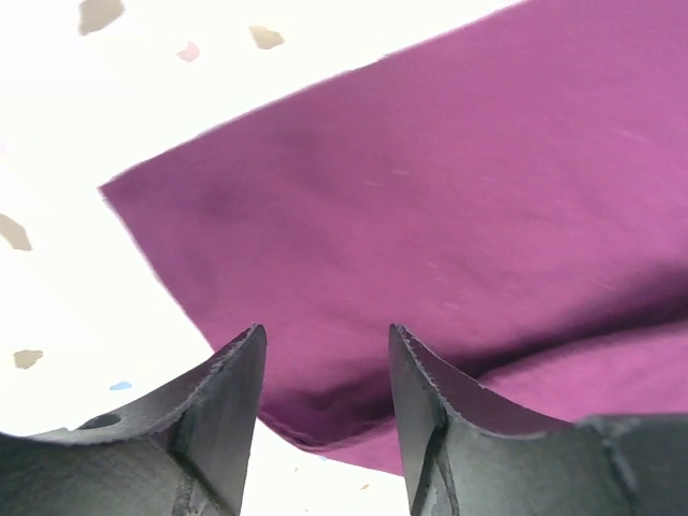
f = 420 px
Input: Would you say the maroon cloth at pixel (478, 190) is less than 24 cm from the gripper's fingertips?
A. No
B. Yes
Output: B
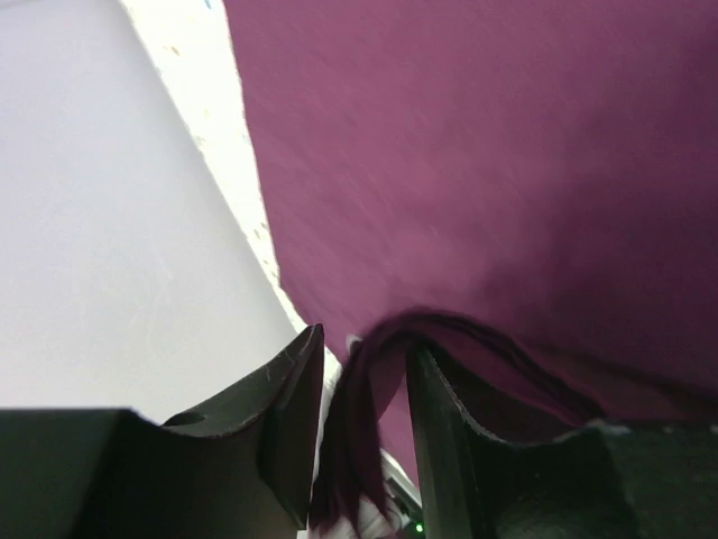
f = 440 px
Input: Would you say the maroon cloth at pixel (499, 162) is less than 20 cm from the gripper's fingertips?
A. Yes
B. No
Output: A
